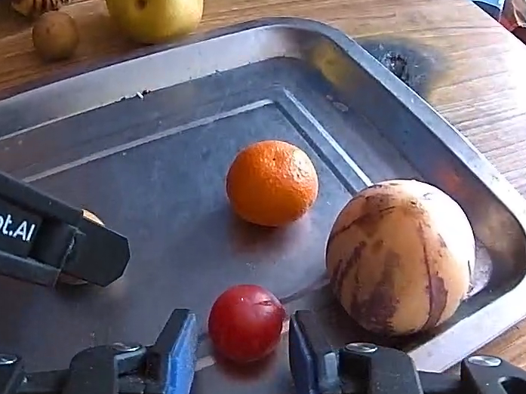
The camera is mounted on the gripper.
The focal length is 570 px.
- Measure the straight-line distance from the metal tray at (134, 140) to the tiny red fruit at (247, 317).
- 11.3 centimeters
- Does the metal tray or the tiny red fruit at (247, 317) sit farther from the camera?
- the metal tray
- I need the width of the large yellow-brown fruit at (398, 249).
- 4.8 centimeters
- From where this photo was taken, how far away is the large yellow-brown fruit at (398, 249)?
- 16.2 centimeters
